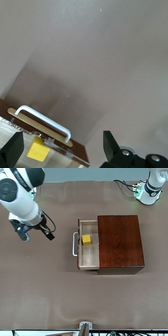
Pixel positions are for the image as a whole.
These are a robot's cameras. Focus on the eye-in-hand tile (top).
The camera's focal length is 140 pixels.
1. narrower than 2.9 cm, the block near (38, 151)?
No.
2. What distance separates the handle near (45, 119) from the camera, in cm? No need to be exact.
Around 36 cm.
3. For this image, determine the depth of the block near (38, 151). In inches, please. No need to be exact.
Around 14 in.
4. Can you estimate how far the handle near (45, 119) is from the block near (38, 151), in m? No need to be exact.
Around 0.09 m.
